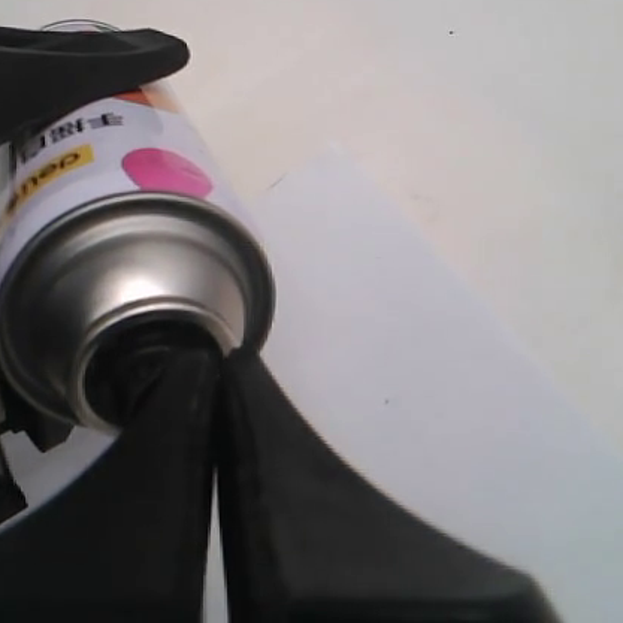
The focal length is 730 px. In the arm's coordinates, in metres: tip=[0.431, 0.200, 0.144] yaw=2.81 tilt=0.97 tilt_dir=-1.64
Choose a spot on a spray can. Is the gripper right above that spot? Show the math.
Spray can: pixel (126, 281)
Where the gripper would land: (363, 576)
Error right in the image ≈ -0.015 m
Error up in the image ≈ 0.029 m
Image right, in the arm's axes = (cos(yaw), sin(yaw)) = (cos(2.81), sin(2.81)) = (-0.946, 0.326)
Image up, in the arm's axes = (-sin(yaw), cos(yaw)) = (-0.326, -0.946)
Move = error right × image right + error up × image up = -0.015 × (-0.946, 0.326) + 0.029 × (-0.326, -0.946) = (0.005, -0.032) m
Goal = tip + move = (0.431, 0.200) + (0.005, -0.032) = (0.436, 0.168) m
Distance to move = √(0.005² + (-0.032)²) = 0.032 m
Lined up (within 0.02 m)? 0.032 ≥ 0.02, so no
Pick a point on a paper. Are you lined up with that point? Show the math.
Paper: pixel (402, 399)
Where the gripper would land: (363, 576)
Error right in the image ≈ 0.021 m
Error up in the image ≈ 0.058 m
Image right, in the arm's axes = (cos(yaw), sin(yaw)) = (cos(2.81), sin(2.81)) = (-0.946, 0.326)
Image up, in the arm's axes = (-sin(yaw), cos(yaw)) = (-0.326, -0.946)
Move = error right × image right + error up × image up = 0.021 × (-0.946, 0.326) + 0.058 × (-0.326, -0.946) = (-0.039, -0.048) m
Goal = tip + move = (0.431, 0.200) + (-0.039, -0.048) = (0.392, 0.152) m
Distance to move = √((-0.039)² + (-0.048)²) = 0.062 m
Lined up (within 0.02 m)? 0.062 ≥ 0.02, so no
